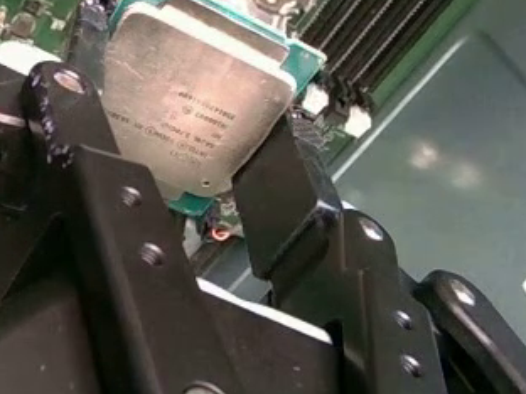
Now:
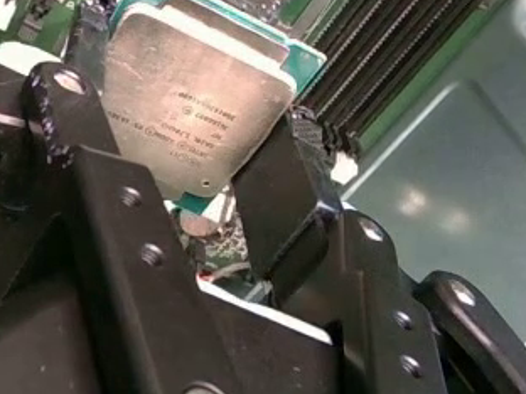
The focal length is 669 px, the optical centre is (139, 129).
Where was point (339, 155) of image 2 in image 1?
[353, 109]
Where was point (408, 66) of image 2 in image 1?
[421, 20]
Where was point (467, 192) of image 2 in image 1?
[480, 137]
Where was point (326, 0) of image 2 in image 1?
out of view
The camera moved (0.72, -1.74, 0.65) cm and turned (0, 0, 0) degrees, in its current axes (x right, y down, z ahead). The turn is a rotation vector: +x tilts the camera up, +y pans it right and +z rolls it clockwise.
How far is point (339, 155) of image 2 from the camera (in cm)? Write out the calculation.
Same point in image 1: (353, 109)
Lens distortion: small
Without the rotation = (353, 109) rotated by (0, 0, 0) degrees = (353, 109)
Parallax in y = 109 - 155 = -46 px
Pixels from centre = 109 - 129 = -20 px
Depth = (focal length · move down - pixels from centre · move ahead) / parallax = (669 · (-1.74) - (-20) · 0.65) / (-46) = (-1164.06 - (-13)) / (-46) = -1151.06 / (-46) = 25.0 cm
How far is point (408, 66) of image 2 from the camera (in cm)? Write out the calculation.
Same point in image 1: (421, 20)
Lens distortion: small
Without the rotation = (421, 20) rotated by (0, 0, 0) degrees = (421, 20)
Parallax in y = 20 - 66 = -46 px
Pixels from centre = 20 - 129 = -109 px
Depth = (focal length · move down - pixels from centre · move ahead) / parallax = (669 · (-1.74) - (-109) · 0.65) / (-46) = (-1164.06 - (-70.85)) / (-46) = -1093.21 / (-46) = 23.8 cm
